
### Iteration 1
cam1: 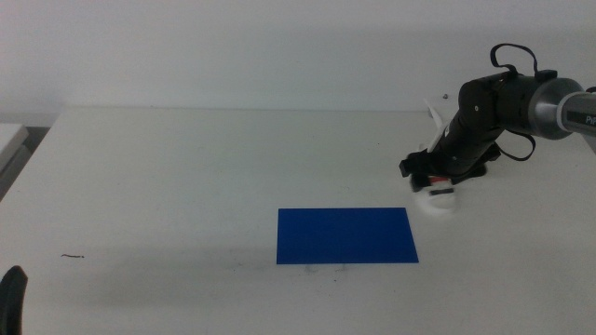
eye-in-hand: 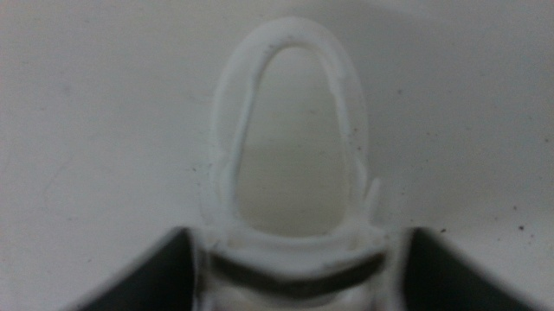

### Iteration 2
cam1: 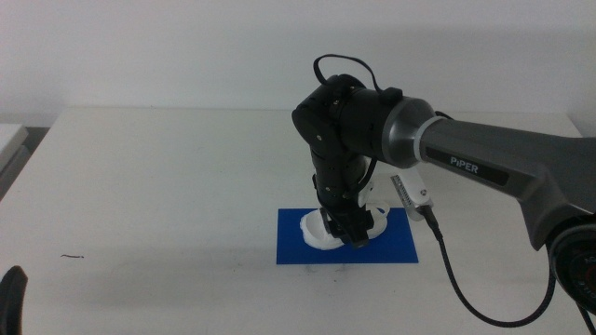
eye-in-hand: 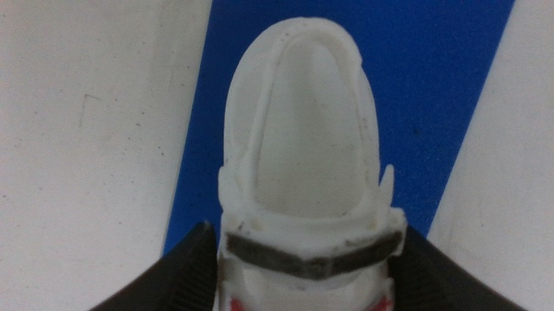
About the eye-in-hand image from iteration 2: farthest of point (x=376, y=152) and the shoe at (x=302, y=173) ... point (x=376, y=152)
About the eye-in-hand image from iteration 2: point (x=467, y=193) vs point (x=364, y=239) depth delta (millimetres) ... 50
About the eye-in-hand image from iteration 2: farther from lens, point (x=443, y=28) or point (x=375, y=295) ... point (x=443, y=28)
